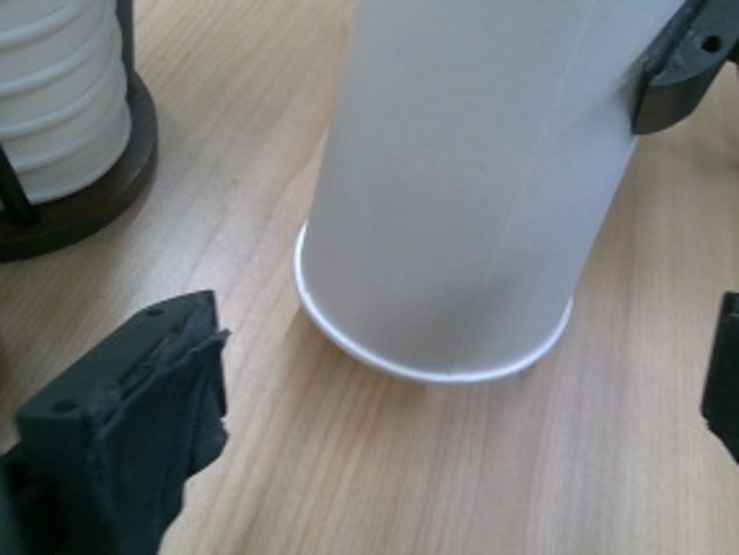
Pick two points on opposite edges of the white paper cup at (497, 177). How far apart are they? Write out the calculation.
Physical size ≈ 7.0 cm
Edge pixels: (331, 135), (607, 205)
Size in pixels = √((607 - 331)² + (205 - 135)²) = 285 px
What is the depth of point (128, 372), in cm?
6.8
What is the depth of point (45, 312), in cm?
17.3
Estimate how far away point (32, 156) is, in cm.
15.9
